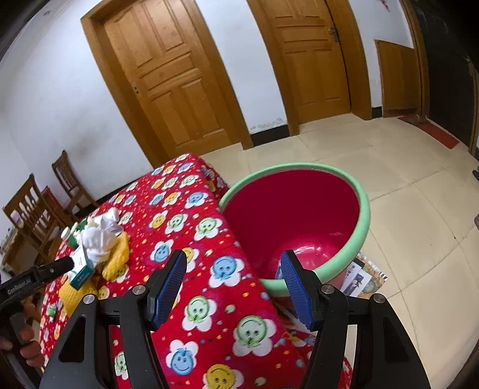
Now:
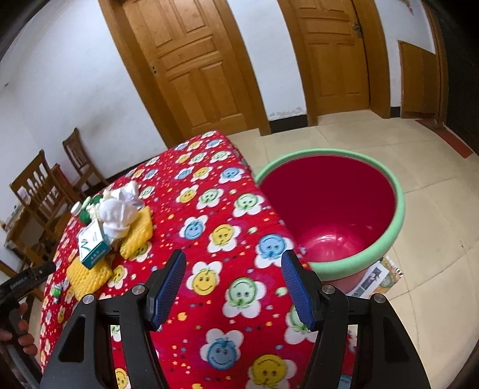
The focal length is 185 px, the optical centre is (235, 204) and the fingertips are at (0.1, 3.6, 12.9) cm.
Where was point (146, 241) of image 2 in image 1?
[124, 264]
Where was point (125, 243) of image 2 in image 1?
[107, 266]
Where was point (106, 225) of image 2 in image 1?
[89, 251]
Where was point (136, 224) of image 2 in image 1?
[115, 249]
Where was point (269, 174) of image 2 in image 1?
[236, 193]
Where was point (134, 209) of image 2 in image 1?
[112, 236]
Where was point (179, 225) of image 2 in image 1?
[150, 249]
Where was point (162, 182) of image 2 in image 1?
[138, 208]
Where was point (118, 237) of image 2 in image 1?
[100, 261]
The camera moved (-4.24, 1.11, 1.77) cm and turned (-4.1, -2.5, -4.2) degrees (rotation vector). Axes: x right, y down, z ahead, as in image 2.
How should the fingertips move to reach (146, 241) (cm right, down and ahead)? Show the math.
Same point in image 1: (124, 264)
Lens distortion: too large to triangulate
Depth ≈ 23.4 cm
Right of the camera ≈ -12.4 cm
Down from the camera ≈ 5.1 cm
Offset = (right, down, depth) - fingertips = (-12.4, 5.1, 23.4) - (0.1, 3.6, 12.9) = (-12.5, 1.5, 10.5) cm
Between the fingers? no
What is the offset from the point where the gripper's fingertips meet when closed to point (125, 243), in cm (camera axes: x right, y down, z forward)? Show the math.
Same point in image 1: (107, 266)
Lens distortion: too large to triangulate
Depth ≈ 22.3 cm
Right of the camera ≈ -15.4 cm
Down from the camera ≈ 5.4 cm
Offset = (right, down, depth) - fingertips = (-15.4, 5.4, 22.3) - (0.1, 3.6, 12.9) = (-15.5, 1.8, 9.4) cm
Between the fingers? no
